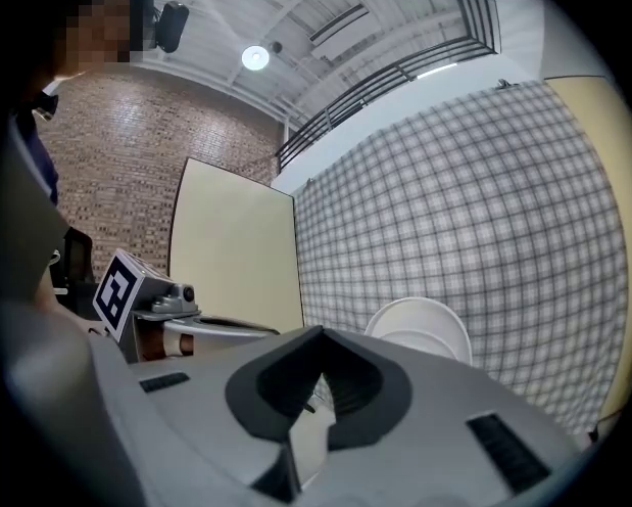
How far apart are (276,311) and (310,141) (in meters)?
2.463

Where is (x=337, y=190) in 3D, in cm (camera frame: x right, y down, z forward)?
(12.3, -36.6, 85.3)

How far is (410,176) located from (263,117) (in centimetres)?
366.1

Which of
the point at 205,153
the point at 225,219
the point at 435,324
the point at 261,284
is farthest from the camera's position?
the point at 205,153

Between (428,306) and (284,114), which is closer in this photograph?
(428,306)

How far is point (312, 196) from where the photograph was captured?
1.040 m

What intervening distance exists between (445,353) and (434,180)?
0.572 meters

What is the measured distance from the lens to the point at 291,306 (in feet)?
3.708

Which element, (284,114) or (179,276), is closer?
(179,276)

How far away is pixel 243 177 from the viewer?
917 mm

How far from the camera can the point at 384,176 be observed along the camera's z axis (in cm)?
61.9

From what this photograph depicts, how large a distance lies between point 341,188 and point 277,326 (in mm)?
996

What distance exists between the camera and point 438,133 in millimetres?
424

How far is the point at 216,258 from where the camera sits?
2.533ft

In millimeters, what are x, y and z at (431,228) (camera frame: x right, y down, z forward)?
(423, -93, 482)

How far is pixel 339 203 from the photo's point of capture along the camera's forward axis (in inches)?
33.13

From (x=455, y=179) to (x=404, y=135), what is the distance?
304mm

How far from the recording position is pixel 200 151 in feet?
5.764

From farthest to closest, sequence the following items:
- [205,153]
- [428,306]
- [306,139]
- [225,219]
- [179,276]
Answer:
[306,139]
[205,153]
[225,219]
[179,276]
[428,306]

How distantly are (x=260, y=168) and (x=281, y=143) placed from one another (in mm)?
948

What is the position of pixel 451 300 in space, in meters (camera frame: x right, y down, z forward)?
(0.475, 0.164, 0.421)

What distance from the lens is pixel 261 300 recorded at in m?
0.962

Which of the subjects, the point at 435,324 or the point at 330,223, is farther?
the point at 330,223
